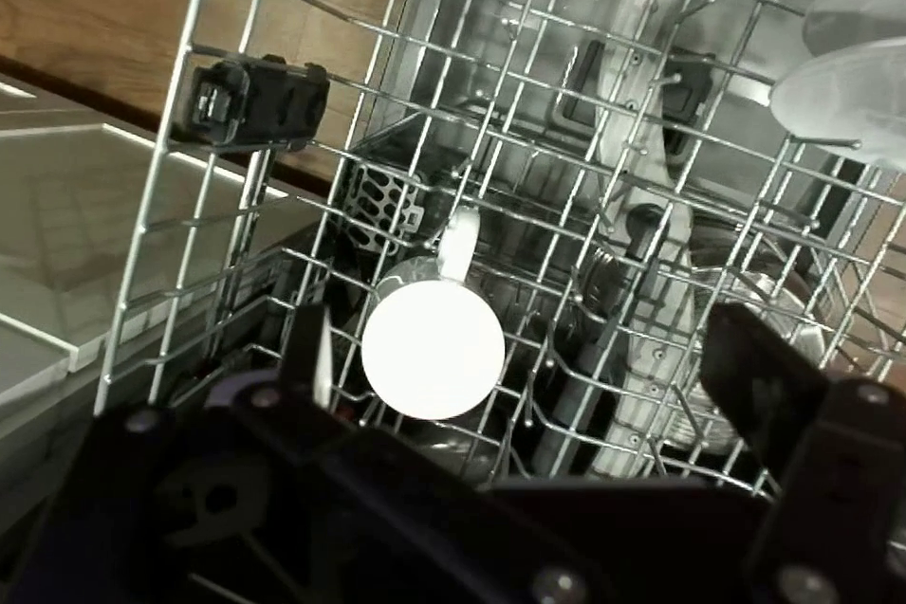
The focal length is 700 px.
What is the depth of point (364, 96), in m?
0.489
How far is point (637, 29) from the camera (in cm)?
45.0
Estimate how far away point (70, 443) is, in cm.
44.9
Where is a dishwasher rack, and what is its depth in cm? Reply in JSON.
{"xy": [816, 218], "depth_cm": 45.6}
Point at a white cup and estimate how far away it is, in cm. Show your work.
Position in the image: (432, 335)
Endpoints: (363, 330), (489, 305)
Apparent size = √((489 - 363)² + (330 - 305)²) = 128 px
Actual size ≈ 7.4 cm
Distance from the camera = focal length · actual size / apparent size = 700 · 7.4 / 128 = 40.5 cm
